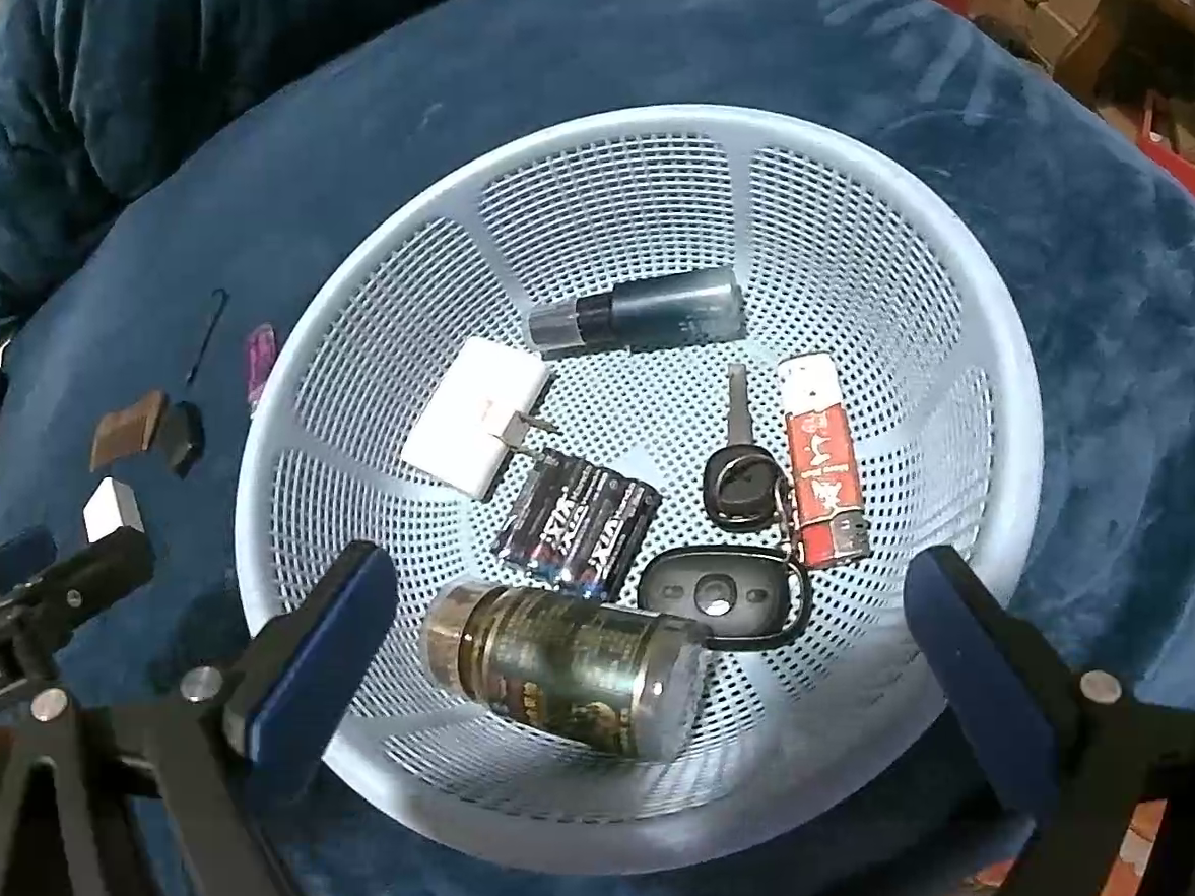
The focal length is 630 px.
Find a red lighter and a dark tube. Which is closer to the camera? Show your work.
Red lighter: pixel (819, 475), depth ≈ 21.0 cm
Dark tube: pixel (642, 313), depth ≈ 25.6 cm
Compare the depths: 21.0 < 25.6
Closer: red lighter
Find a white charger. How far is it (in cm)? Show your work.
Pixel: (474, 430)
Edge pixels: (450, 484), (528, 352)
Size in pixels = √((528 − 450)² + (484 − 352)²) = 153 px
Real size ≈ 6.5 cm
Depth = focal length × real size / size in pixels = 630 × 6.5 / 153 = 26.8 cm
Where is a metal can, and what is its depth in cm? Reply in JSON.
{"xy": [566, 668], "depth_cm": 16.2}
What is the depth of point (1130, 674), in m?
0.15
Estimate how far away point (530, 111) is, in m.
0.41
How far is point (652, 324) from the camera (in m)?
0.26
